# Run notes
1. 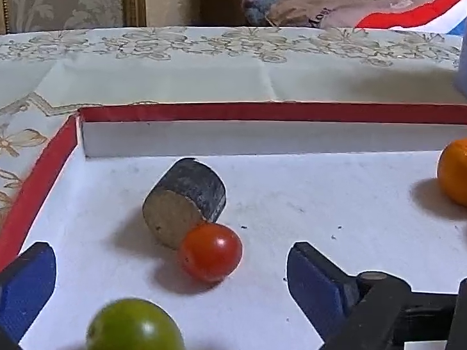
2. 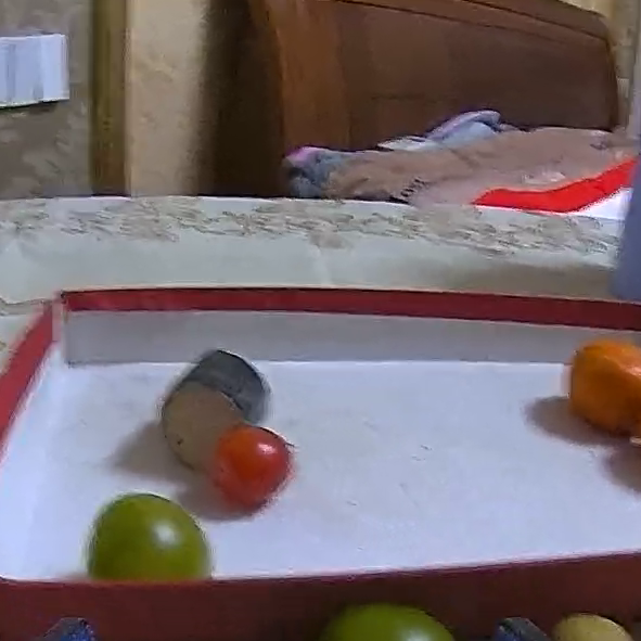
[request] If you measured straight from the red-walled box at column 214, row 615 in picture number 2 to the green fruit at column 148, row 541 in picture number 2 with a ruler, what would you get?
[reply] Around 1.0in.
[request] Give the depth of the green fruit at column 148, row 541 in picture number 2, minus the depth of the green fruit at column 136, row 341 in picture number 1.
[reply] 2.4in.
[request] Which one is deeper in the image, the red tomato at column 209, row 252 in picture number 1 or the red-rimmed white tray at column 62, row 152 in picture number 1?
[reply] The red-rimmed white tray.
